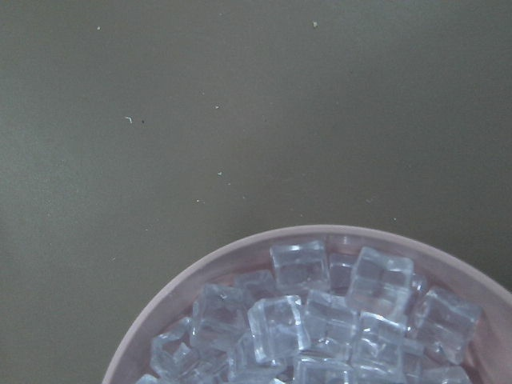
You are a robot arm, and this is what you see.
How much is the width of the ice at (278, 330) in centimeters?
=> 2.4 centimetres.
